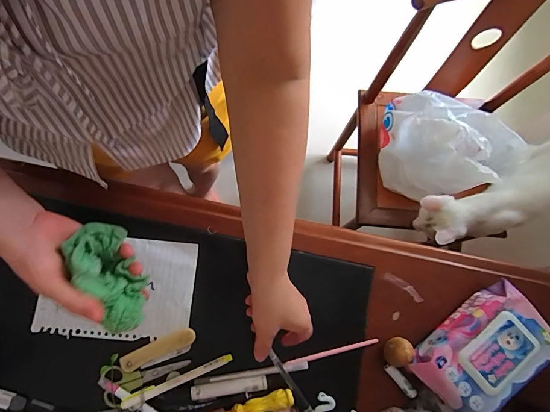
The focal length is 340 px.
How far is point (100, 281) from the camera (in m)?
0.319
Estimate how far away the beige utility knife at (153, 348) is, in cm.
45.7
